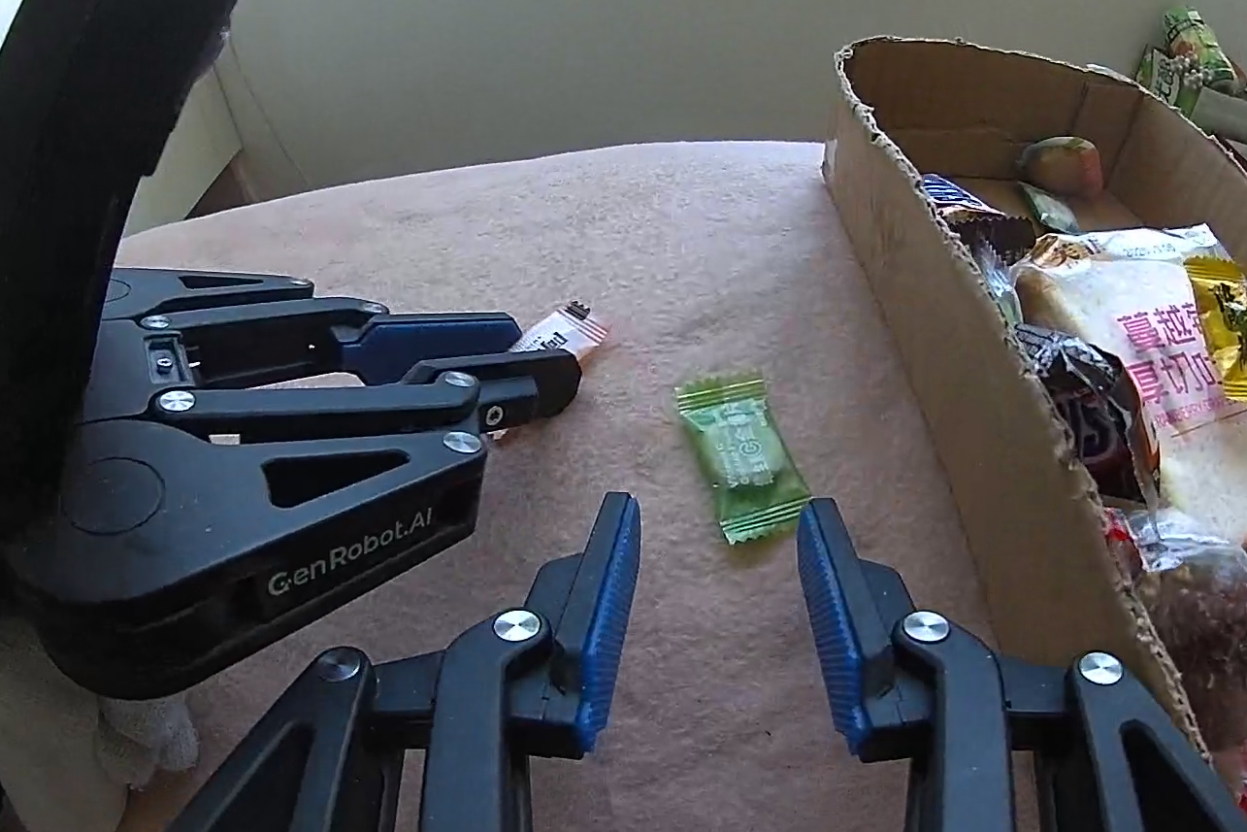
To reach the cardboard box at (951, 110), the green packet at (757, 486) would have to move horizontally in the image, toward the right.
Looking at the image, the green packet is positioned relative to the cardboard box at (951, 110) in this vertical direction: down.
